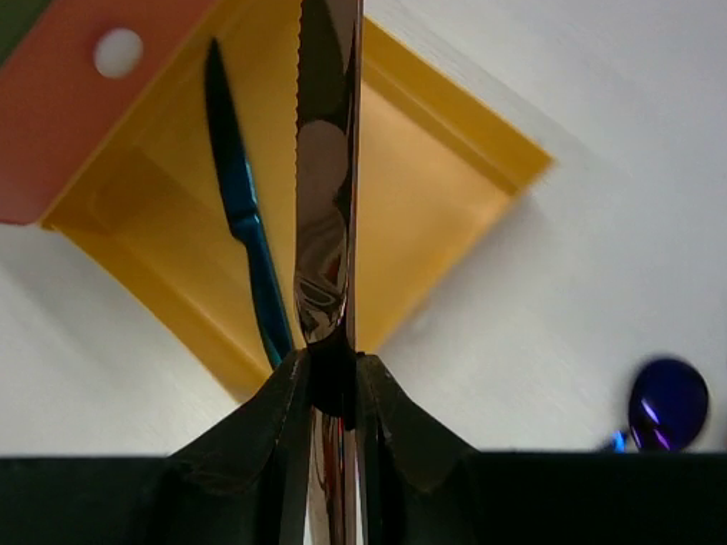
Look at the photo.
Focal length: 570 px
Would you say the surface at x=445, y=262 sits under 20 cm away from the camera? Answer: no
i need the depth for the copper knife seen at x=327, y=175
Answer in cm. Answer: 13.0
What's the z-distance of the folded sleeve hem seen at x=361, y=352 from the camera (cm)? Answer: folded sleeve hem not found
How far does the purple spoon bowl seen at x=667, y=405 lie from the point of view of this shot (cm)? Answer: 30.6
depth of the surface at x=179, y=315
Answer in cm. Answer: 33.0
